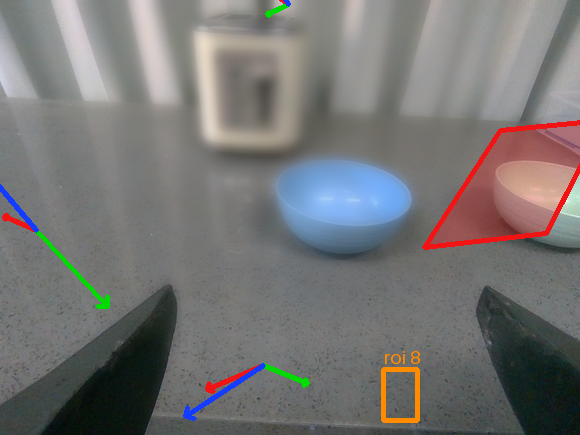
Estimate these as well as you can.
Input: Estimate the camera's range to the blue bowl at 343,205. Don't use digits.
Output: Forty-three centimetres.
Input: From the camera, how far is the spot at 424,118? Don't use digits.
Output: Seventy-eight centimetres.
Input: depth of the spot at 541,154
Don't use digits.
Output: Sixty-three centimetres.
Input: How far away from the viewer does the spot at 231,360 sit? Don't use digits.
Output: Twenty-six centimetres.
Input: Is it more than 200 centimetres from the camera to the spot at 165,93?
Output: No.
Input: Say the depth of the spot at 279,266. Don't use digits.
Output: Thirty-four centimetres.
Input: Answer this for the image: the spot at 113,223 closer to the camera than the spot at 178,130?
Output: Yes.
